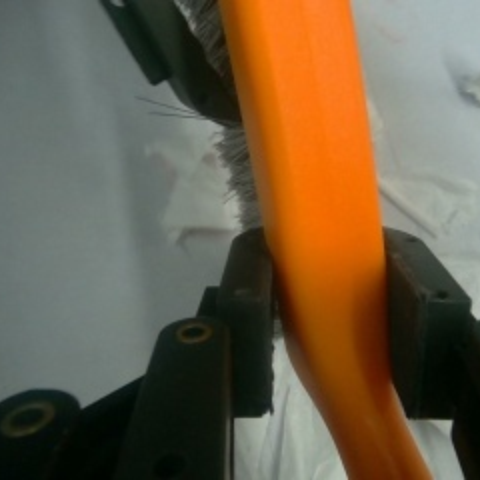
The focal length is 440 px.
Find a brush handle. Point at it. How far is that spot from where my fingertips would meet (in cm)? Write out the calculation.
Where the fingertips would meet: pixel (319, 264), depth ≈ 11.2 cm
Brush handle: pixel (291, 35), depth ≈ 7.8 cm
Forward = object depth − fingertip depth = 7.8 − 11.2 = -3.4 cm
Right of the fingertips ≈ -0.8 cm
Down from the fingertips ≈ -4.3 cm
Straight-line distance = √(forward² + right² + down²) = √((-3.4)² + (-0.8)² + (-4.3)²) = 5.5 cm
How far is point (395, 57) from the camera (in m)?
0.24
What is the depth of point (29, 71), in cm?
20.8
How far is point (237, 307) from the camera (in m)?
0.07
